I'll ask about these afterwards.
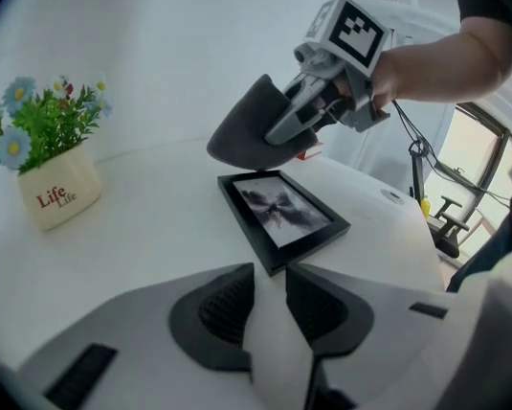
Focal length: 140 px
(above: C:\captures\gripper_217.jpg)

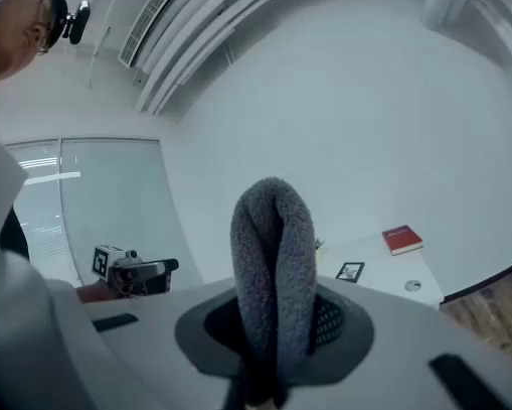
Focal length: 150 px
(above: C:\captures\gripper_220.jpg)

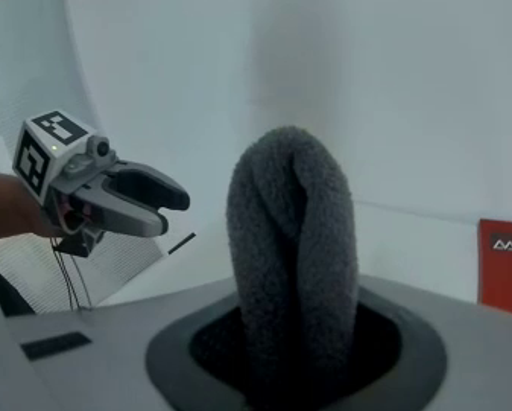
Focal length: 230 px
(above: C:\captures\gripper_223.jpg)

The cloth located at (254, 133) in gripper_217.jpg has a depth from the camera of 175 mm.
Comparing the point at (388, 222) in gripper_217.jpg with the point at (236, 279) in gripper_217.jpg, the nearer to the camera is the point at (236, 279) in gripper_217.jpg.
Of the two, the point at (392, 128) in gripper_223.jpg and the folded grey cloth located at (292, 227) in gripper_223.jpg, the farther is the point at (392, 128) in gripper_223.jpg.
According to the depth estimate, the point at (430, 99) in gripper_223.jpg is 310 mm from the camera.
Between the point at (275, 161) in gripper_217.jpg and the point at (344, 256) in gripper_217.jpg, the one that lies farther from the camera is the point at (275, 161) in gripper_217.jpg.
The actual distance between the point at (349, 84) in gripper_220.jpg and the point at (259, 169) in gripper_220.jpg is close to 906 mm.
